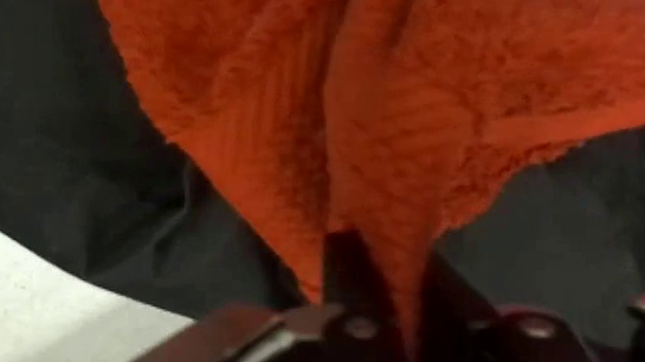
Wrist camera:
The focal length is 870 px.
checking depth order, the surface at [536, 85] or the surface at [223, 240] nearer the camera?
the surface at [536, 85]
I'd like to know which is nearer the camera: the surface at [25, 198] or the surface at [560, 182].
the surface at [25, 198]
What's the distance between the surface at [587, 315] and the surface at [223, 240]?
about 14.4cm
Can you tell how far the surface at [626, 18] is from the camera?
about 15.5cm
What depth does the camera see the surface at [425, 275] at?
about 15.4cm
